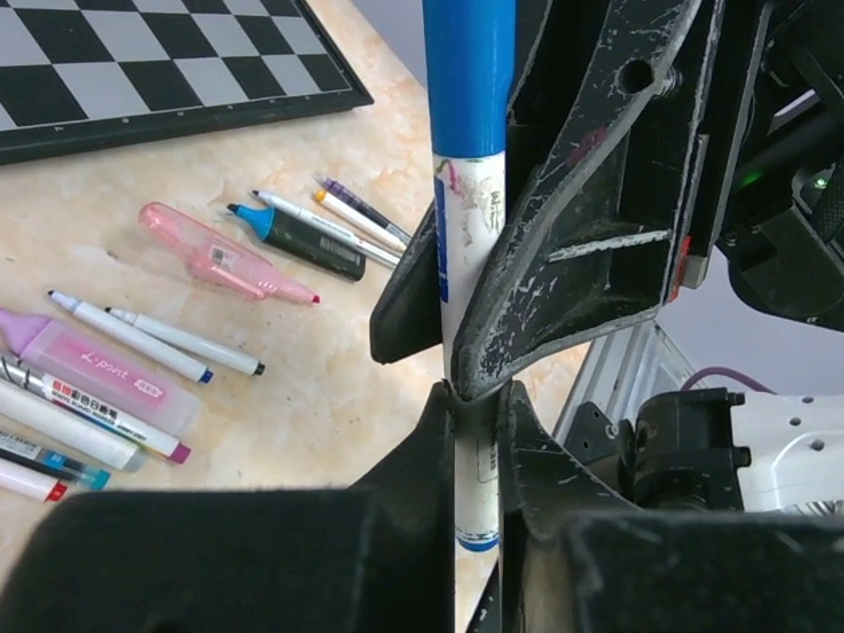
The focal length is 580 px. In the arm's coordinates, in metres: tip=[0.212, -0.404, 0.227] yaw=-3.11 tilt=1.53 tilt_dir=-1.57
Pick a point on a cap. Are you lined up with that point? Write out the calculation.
Cap: pixel (467, 79)
Going straight down, the gripper lands at: (201, 561)
Offset right in the image ≈ -0.050 m (measured in the arm's xy plane; from this camera angle, the point appears right of the landing spot)
Offset up in the image ≈ 0.021 m
Image right, in the arm's axes = (cos(yaw), sin(yaw)) = (cos(-3.11), sin(-3.11)) = (-1.000, -0.032)
Image up, in the arm's axes = (-sin(yaw), cos(yaw)) = (0.032, -1.000)
Move = offset right × image right + offset up × image up = -0.050 × (-1.000, -0.032) + 0.021 × (0.032, -1.000) = (0.051, -0.019) m
Target = tip + move = (0.212, -0.404) + (0.051, -0.019) = (0.263, -0.423) m
Distance to move = √(0.051² + (-0.019)²) = 0.054 m
Lined up (within 0.02 m)? 0.054 ≥ 0.02, so no
